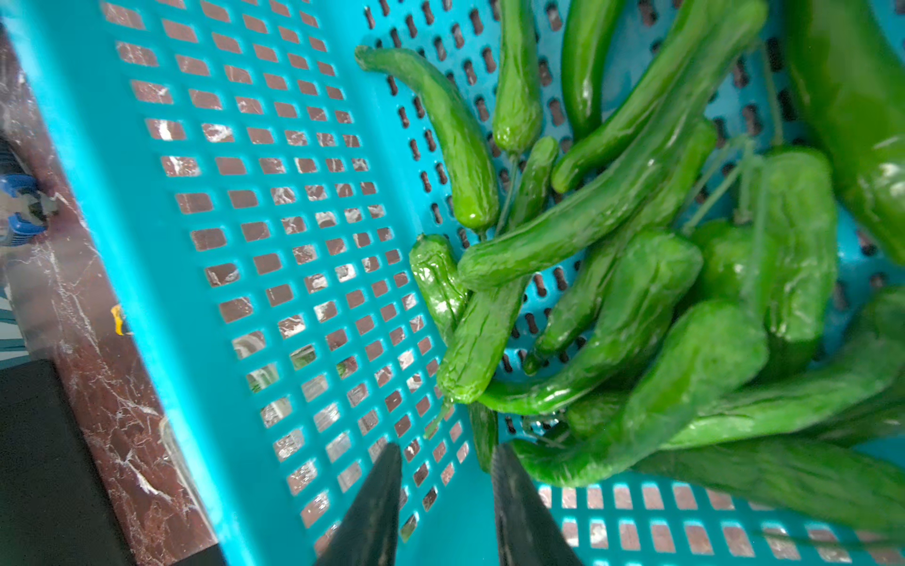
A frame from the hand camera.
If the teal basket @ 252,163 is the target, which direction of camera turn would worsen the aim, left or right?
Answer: right
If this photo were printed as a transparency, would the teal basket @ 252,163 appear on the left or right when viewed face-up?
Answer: left
